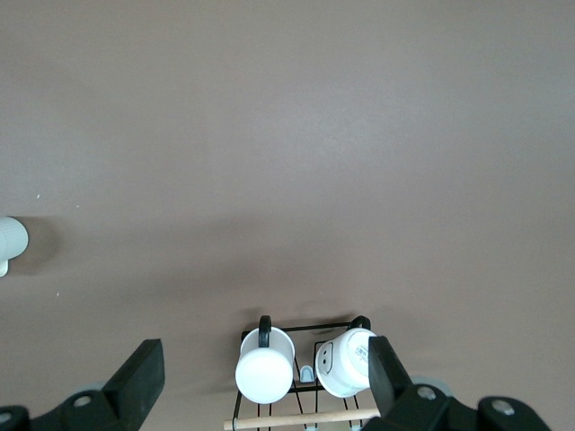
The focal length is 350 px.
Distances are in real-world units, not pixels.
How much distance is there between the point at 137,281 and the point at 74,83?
366mm

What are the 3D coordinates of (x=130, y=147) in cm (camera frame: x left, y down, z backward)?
(28.1, -12.2, -61.1)

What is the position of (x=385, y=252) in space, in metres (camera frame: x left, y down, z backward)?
(-0.179, 0.067, -0.647)

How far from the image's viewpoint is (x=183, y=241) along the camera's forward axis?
2.094 feet

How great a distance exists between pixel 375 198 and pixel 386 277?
15.0 centimetres

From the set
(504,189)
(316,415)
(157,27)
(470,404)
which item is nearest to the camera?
(316,415)

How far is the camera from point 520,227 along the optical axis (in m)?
0.644

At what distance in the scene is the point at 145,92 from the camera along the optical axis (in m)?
0.597

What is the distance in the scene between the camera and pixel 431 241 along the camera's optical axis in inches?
25.41

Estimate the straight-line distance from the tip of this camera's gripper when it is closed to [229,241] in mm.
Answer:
486

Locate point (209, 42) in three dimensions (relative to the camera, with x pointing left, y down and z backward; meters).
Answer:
(0.136, -0.296, -0.587)

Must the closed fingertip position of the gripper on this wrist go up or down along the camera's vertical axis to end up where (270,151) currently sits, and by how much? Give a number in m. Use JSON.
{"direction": "up", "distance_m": 0.176}

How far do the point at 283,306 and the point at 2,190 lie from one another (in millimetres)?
551

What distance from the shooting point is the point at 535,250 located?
651mm

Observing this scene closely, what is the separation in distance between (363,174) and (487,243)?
0.271 metres

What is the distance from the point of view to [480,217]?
640 mm

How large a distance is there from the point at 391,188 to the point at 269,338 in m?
0.337

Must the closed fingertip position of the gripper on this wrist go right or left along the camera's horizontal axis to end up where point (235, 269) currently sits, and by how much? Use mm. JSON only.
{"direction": "left", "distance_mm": 89}

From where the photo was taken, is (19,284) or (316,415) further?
(19,284)

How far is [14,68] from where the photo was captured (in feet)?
1.929

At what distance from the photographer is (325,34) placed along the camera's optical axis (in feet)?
1.930

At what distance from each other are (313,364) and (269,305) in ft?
0.477

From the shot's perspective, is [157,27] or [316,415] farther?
[157,27]

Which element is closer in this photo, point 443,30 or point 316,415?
point 316,415

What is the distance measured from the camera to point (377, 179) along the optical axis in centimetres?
62.6

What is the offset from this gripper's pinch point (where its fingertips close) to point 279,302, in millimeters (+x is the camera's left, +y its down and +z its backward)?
(8, 102, -494)

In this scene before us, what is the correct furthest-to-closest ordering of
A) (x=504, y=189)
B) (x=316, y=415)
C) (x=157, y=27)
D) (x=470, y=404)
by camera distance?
(x=470, y=404)
(x=504, y=189)
(x=157, y=27)
(x=316, y=415)
